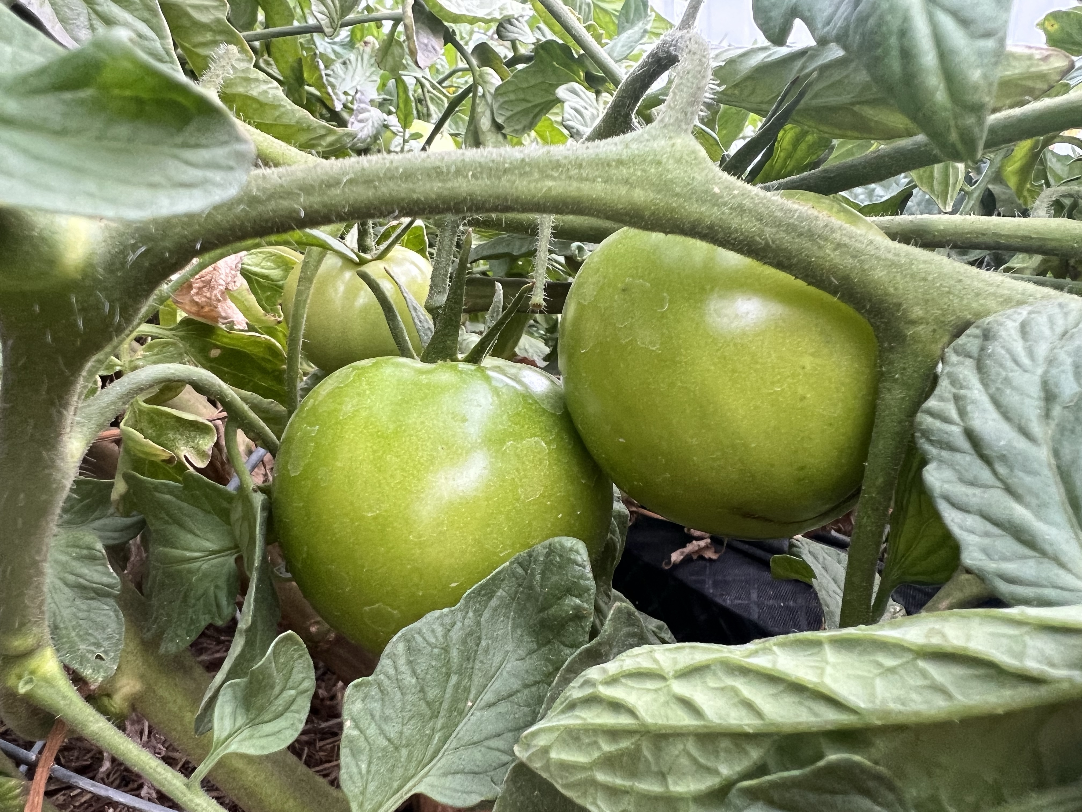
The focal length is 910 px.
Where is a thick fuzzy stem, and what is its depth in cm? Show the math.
Location: (886, 462)
Opposite edges: (850, 625), (912, 337)
Size in pixels = √((912 - 850)² + (625 - 337)²) = 295 px
Physical size ≈ 5.5 cm
Distance = focal length × physical size / size in pixels = 910 × 5.5 / 295 = 17.0 cm
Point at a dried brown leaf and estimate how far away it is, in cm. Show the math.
Location: (214, 293)
Opposite edges: (198, 318), (242, 251)
Size in pixels = √((242 - 198)² + (318 - 251)²) = 80 px
Physical size ≈ 2.4 cm
Distance = focal length × physical size / size in pixels = 910 × 2.4 / 80 = 27.3 cm
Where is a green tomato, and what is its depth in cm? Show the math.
Location: (426, 487)
Opposite edges: (280, 539), (576, 435)
Size in pixels = √((576 - 280)² + (539 - 435)²) = 314 px
Physical size ≈ 6.9 cm
Distance = focal length × physical size / size in pixels = 910 × 6.9 / 314 = 20.0 cm
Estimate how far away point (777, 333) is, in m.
0.17
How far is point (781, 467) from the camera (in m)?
0.18
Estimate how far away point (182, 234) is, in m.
0.13
